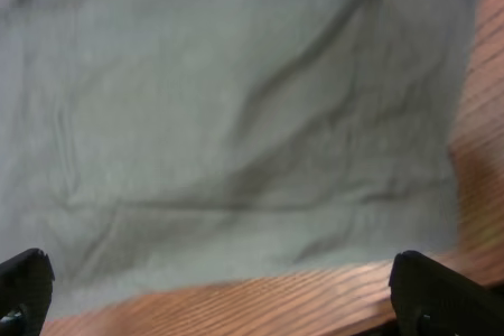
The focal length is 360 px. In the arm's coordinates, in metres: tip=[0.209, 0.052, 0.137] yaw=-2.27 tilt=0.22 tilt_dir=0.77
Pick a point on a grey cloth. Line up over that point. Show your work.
Grey cloth: at (173, 122)
Spot straight below the gripper: (274, 101)
Offset right in the picture ≈ -0.069 m
Offset up in the picture ≈ -0.021 m
Picture right, in the arm's axes = (cos(yaw), sin(yaw)) = (cos(-2.27), sin(-2.27)) = (-0.644, -0.765)
Picture up, in the arm's axes = (-sin(yaw), cos(yaw)) = (0.765, -0.644)
Move = offset right × picture right + offset up × picture up = -0.069 × (-0.644, -0.765) + (-0.021) × (0.765, -0.644) = (0.028, 0.066) m
Target = tip + move = (0.209, 0.052) + (0.028, 0.066) = (0.237, 0.118) m
Length of the move = √(0.028² + 0.066²) = 0.072 m
Lined up already (within 0.02 m)? 0.072 ≥ 0.02, so no
